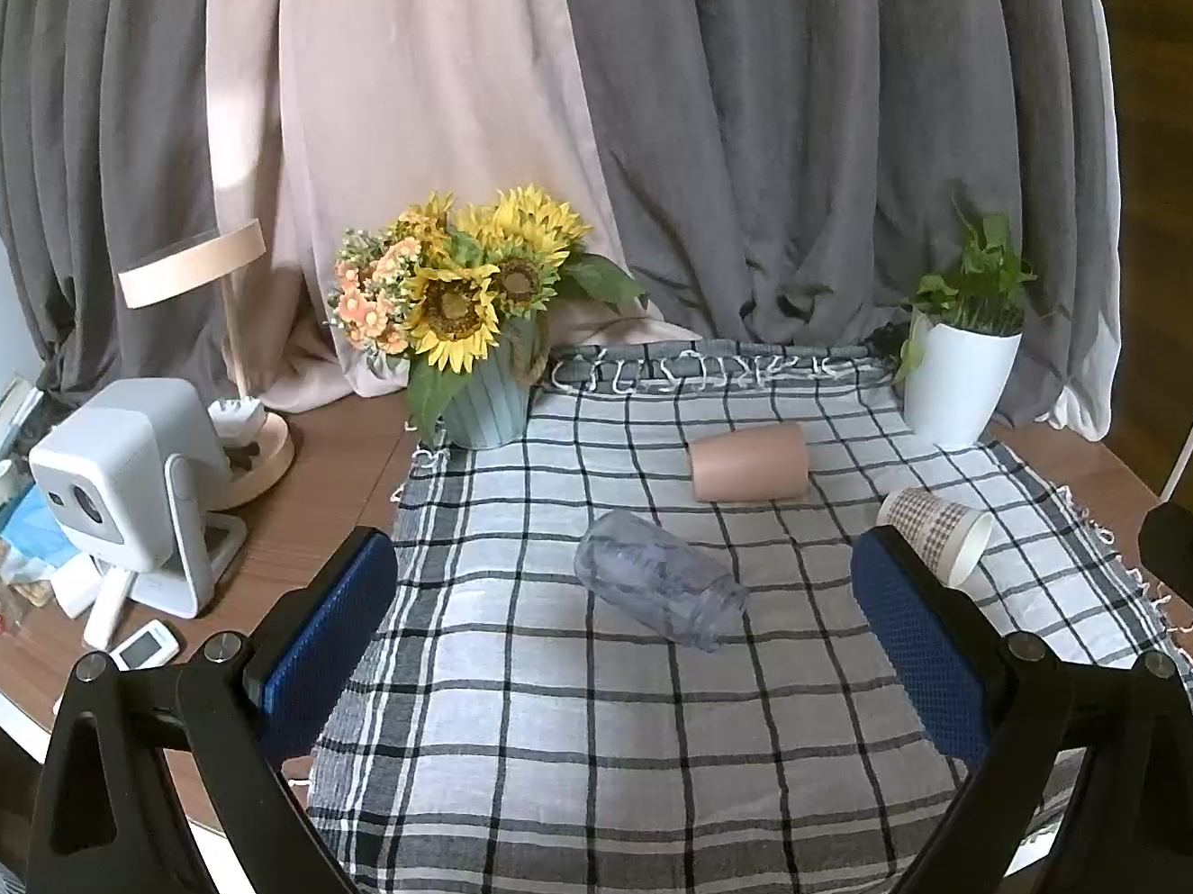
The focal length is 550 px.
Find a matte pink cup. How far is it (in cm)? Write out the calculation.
Position in the image: (749, 463)
Opposite edges: (692, 473), (810, 459)
Size in pixels = sqrt((810 - 692)^2 + (473 - 459)^2) = 119 px
True size: about 11.2 cm
Distance from the camera = focal length * true size / size in pixels = 550 * 11.2 / 119 = 51.8 cm
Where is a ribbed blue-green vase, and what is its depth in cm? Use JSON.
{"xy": [490, 405], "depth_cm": 58.4}
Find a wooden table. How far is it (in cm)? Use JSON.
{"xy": [305, 519], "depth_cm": 49.9}
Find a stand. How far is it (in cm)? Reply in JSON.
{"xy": [191, 540], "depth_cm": 35.1}
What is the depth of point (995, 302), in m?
0.505
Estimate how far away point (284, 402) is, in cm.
68.6
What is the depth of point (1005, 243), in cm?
53.8
